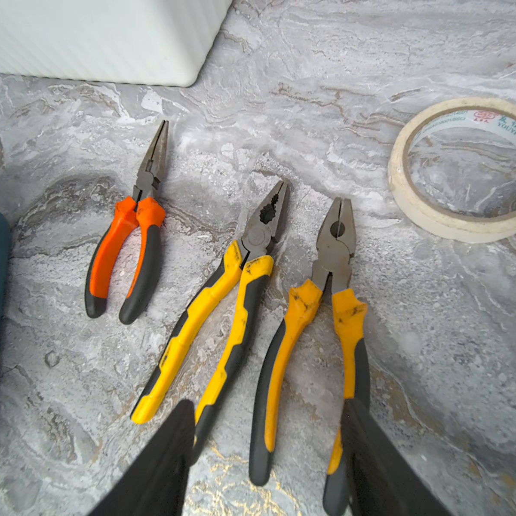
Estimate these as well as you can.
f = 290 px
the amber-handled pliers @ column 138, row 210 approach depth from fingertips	5.9 inches
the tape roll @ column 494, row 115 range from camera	7.9 inches
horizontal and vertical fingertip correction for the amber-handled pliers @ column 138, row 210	4.1 inches to the left, 0.6 inches up
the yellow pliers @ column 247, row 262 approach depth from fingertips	4.3 inches
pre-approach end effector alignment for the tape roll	6.1 inches to the right, 3.1 inches up
